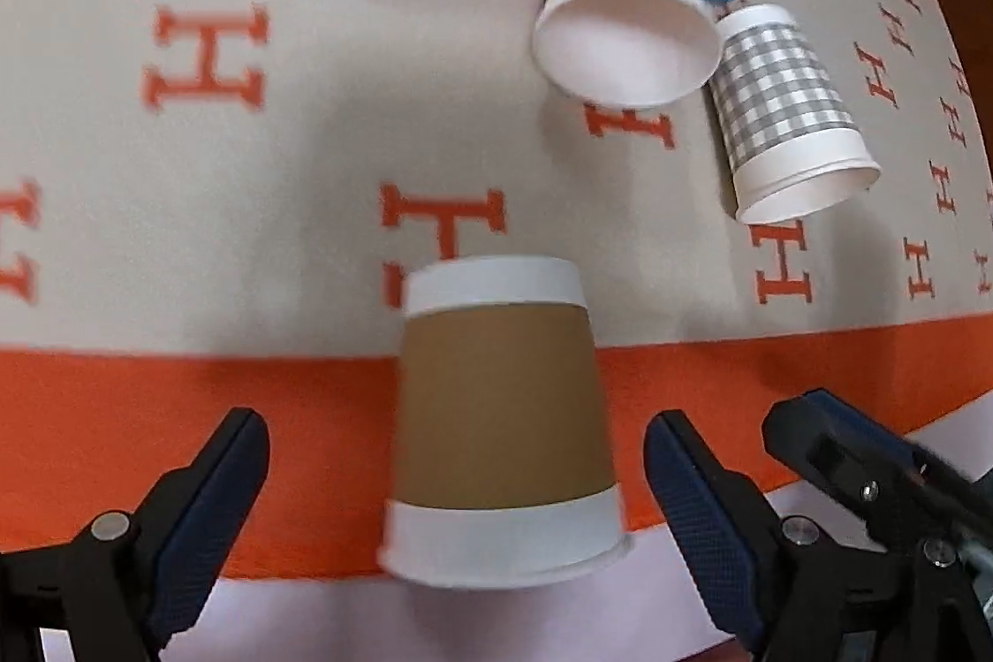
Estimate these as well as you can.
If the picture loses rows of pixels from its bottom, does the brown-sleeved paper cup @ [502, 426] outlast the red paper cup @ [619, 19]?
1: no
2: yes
1: no
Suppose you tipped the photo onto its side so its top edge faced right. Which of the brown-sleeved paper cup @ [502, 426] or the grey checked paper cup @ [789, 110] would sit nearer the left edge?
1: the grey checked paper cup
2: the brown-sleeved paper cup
2: the brown-sleeved paper cup
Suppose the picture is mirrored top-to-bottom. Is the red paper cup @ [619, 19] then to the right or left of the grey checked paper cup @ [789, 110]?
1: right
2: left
2: left
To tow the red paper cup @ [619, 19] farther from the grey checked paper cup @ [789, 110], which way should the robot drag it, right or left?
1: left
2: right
1: left
